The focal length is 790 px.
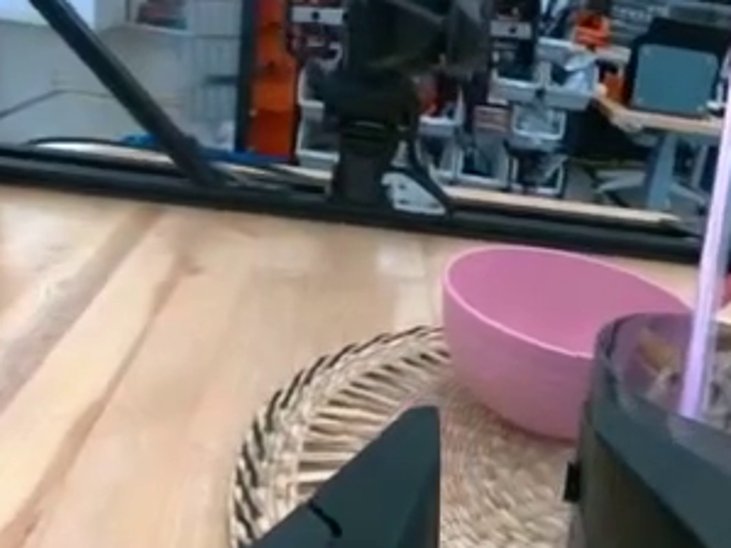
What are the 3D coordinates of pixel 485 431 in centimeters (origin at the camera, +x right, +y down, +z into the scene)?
(6.7, 8.7, 43.2)

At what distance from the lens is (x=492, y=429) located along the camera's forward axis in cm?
43.5

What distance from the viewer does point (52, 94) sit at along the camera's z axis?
385.3 centimetres

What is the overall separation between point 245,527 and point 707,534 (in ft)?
0.995

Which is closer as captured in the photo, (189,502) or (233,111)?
(189,502)

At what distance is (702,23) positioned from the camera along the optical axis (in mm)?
2251

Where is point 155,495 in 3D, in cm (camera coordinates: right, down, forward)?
(-9.6, 10.2, 36.8)

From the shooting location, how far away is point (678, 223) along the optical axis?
820 mm

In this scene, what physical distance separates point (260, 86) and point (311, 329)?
223.5 centimetres

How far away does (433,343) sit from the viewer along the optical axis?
0.533 meters

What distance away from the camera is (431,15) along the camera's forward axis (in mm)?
498

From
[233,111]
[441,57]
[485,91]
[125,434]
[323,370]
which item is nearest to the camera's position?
[125,434]

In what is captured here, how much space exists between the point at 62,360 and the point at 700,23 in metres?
2.259

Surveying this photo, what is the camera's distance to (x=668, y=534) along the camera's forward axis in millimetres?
71

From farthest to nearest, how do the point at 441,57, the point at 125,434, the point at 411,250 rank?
the point at 411,250 → the point at 441,57 → the point at 125,434

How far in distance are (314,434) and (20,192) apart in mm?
459

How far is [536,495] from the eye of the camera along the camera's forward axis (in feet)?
1.258

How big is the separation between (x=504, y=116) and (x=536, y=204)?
1.524m

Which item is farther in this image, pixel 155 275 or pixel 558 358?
pixel 155 275

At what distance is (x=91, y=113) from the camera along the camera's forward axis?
3.671 metres

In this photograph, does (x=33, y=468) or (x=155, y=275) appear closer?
(x=33, y=468)

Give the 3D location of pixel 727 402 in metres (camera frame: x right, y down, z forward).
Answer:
(0.144, 0.051, 0.302)
